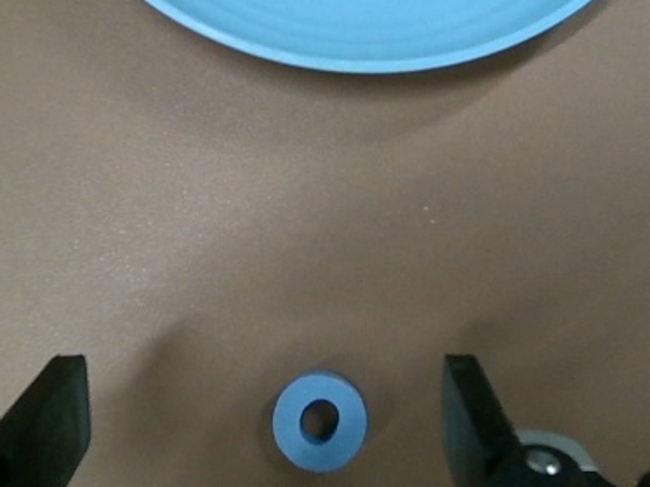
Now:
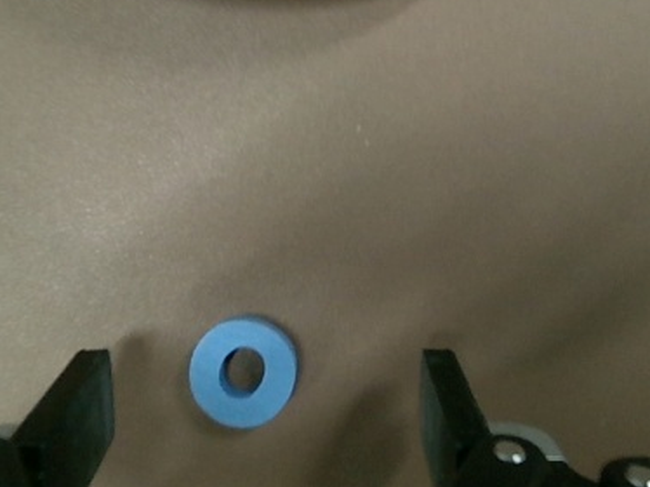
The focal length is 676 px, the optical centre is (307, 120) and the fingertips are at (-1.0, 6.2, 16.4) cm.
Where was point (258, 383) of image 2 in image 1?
[332, 432]
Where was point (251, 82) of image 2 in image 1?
[332, 162]
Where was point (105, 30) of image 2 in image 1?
[204, 108]
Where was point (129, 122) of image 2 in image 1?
[220, 189]
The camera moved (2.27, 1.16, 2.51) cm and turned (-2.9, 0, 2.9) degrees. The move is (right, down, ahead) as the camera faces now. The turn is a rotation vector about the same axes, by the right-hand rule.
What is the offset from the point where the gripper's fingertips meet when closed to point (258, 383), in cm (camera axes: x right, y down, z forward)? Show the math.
Same point in image 1: (332, 432)
Lens distortion: small
Without the rotation = (332, 432) rotated by (2.9, 0, -2.9) degrees = (346, 390)
Parallax in x = 346 - 258 = 88 px
Pixels from centre = 346 - 307 = 39 px
Depth = (focal length * move right - pixels from centre * move ahead) / parallax = (676 * 2.27 - 39 * 2.51) / 88 = (1534.52 - 97.89) / 88 = 1436.63 / 88 = 16.3 cm
Right of the camera = (x - centre x) * depth / focal length = (258 - 307) * 16.3 / 676 = -1.2 cm
Down from the camera = (y - centre y) * depth / focal length = (383 - 120) * 16.3 / 676 = 6.3 cm
From the fingertips = (right, down, depth) - fingertips = (-1.2, 6.3, 16.3) - (-1.0, 6.2, 16.4) = (-0.2, 0.1, -0.1) cm
Would the fingertips close on that exact spot? yes
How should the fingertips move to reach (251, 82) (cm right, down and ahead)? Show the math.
Same point in image 1: (332, 162)
Lens distortion: small
Without the rotation = (332, 162) rotated by (2.9, 0, -2.9) degrees = (333, 126)
Parallax in x = 333 - 251 = 82 px
Pixels from centre = 333 - 307 = 26 px
Depth = (focal length * move right - pixels from centre * move ahead) / parallax = (676 * 2.27 - 26 * 2.51) / 82 = (1534.52 - 65.26) / 82 = 1469.26 / 82 = 17.9 cm
Right of the camera = (x - centre x) * depth / focal length = (251 - 307) * 17.9 / 676 = -1.5 cm
Down from the camera = (y - centre y) * depth / focal length = (82 - 120) * 17.9 / 676 = -1.0 cm
From the fingertips = (right, down, depth) - fingertips = (-1.5, -1.0, 17.9) - (-1.0, 6.2, 16.4) = (-0.5, -7.2, 1.5) cm
Would the fingertips close on that exact spot? no
